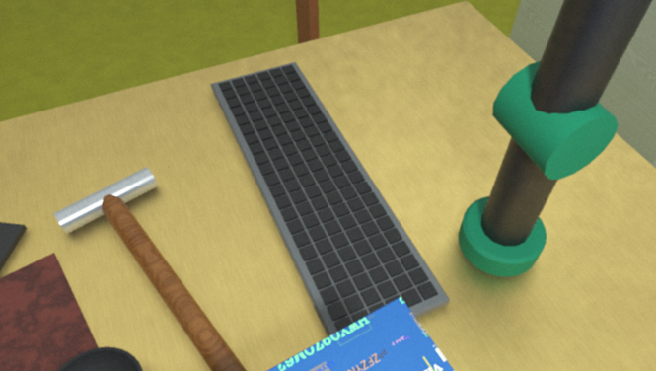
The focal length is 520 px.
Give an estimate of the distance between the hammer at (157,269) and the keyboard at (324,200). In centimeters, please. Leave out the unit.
19.5
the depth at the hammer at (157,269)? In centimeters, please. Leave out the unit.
54.5
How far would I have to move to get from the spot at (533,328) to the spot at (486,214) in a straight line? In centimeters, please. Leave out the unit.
12.6
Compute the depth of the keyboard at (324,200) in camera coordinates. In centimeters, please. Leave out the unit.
61.1
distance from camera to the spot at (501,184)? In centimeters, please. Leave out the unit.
49.7
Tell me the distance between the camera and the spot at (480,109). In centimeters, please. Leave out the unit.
73.7
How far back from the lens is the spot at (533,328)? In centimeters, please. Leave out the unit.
52.3
